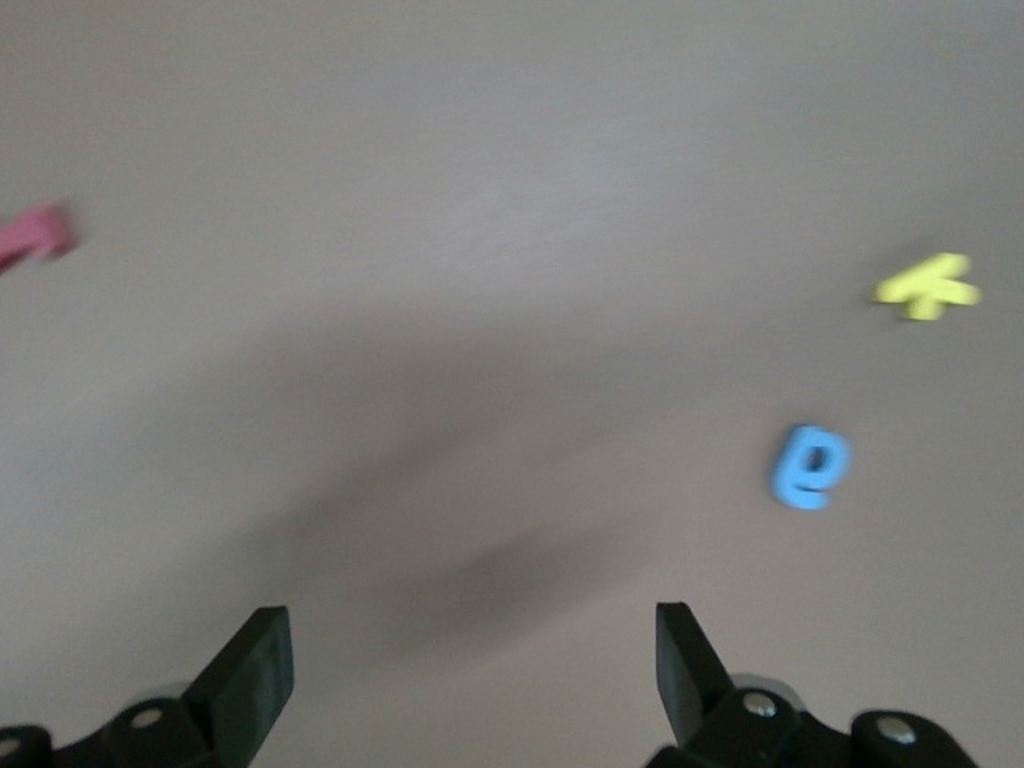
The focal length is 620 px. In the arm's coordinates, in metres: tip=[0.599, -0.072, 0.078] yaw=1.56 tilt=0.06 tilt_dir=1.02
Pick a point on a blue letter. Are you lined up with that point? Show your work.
Blue letter: at (812, 464)
Going straight down, the gripper lands at: (474, 503)
Gap right in the picture ≈ 0.139 m
Gap up in the picture ≈ 0.013 m
Picture right, in the arm's axes = (cos(yaw), sin(yaw)) = (cos(1.56), sin(1.56)) = (0.011, 1.000)
Picture up, in the arm's axes = (-sin(yaw), cos(yaw)) = (-1.000, 0.011)
Move = gap right × picture right + gap up × picture up = 0.139 × (0.011, 1.000) + 0.013 × (-1.000, 0.011) = (-0.011, 0.139) m
Goal = tip + move = (0.599, -0.072) + (-0.011, 0.139) = (0.588, 0.067) m
Length of the move = √((-0.011)² + 0.139²) = 0.139 m
Lined up (within 0.02 m)? 0.139 ≥ 0.02, so no
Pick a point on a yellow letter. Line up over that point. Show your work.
Yellow letter: at (928, 287)
Going straight down, the gripper lands at: (474, 503)
Gap right in the picture ≈ 0.184 m
Gap up in the picture ≈ 0.085 m
Picture right, in the arm's axes = (cos(yaw), sin(yaw)) = (cos(1.56), sin(1.56)) = (0.011, 1.000)
Picture up, in the arm's axes = (-sin(yaw), cos(yaw)) = (-1.000, 0.011)
Move = gap right × picture right + gap up × picture up = 0.184 × (0.011, 1.000) + 0.085 × (-1.000, 0.011) = (-0.083, 0.185) m
Goal = tip + move = (0.599, -0.072) + (-0.083, 0.185) = (0.516, 0.113) m
Length of the move = √((-0.083)² + 0.185²) = 0.203 m
Already lined up (within 0.02 m)? 0.203 ≥ 0.02, so no
